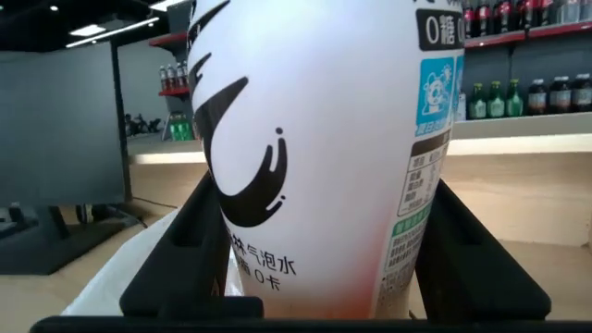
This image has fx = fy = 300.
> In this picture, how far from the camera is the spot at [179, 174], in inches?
25.6 in.
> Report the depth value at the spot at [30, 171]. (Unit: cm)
57.2 cm.
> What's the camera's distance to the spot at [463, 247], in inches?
3.1 in.
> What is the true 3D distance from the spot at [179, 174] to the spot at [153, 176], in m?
0.079 m.
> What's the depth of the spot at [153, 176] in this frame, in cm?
68.2 cm.
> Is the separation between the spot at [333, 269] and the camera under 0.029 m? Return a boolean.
False
